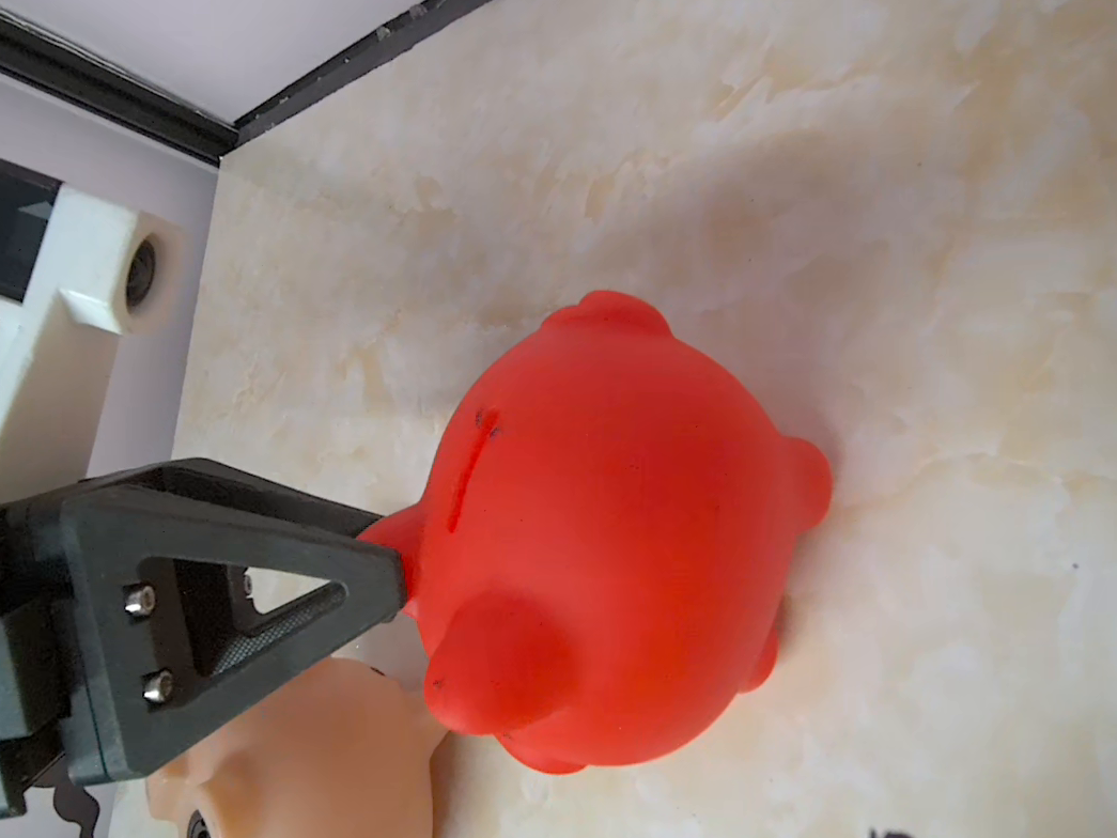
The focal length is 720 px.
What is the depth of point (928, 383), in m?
0.208
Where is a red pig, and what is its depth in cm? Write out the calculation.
Location: (602, 530)
Endpoints: (451, 728), (743, 387)
Apparent size = sqrt((743 - 451)^2 + (728 - 387)^2) = 449 px
True size ≈ 10.3 cm
Depth = focal length * true size / apparent size = 720 * 10.3 / 449 = 16.5 cm
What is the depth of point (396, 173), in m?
0.430
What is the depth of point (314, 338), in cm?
47.4
